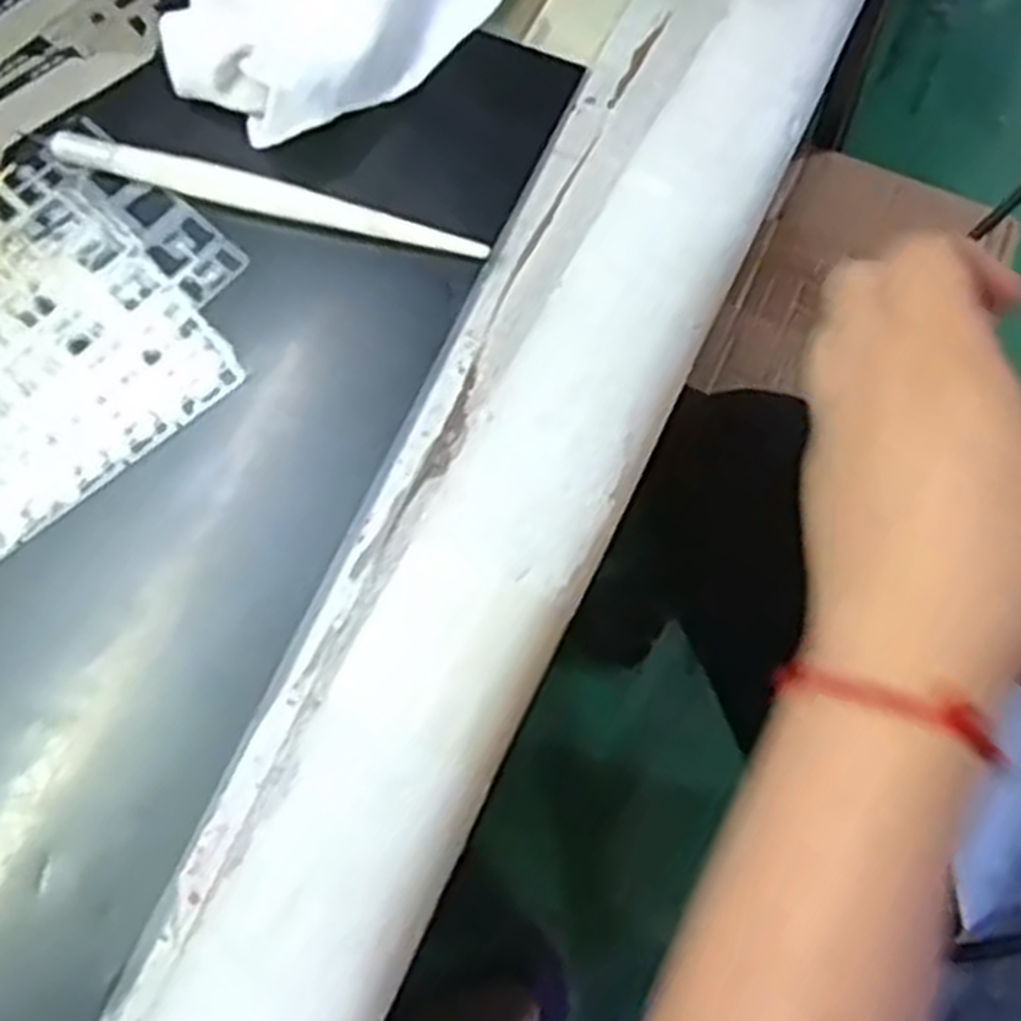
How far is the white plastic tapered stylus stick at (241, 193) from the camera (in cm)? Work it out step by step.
Endpoints: (45, 143), (490, 253)
Real size ≈ 13.4 cm
Apparent size = √((490 − 45)² + (253 − 143)²) = 458 px
Focal length ≈ 1130 px
Distance from the camera = focal length × real size ÷ apparent size = 1130 × 13.4 ÷ 458 = 33.1 cm
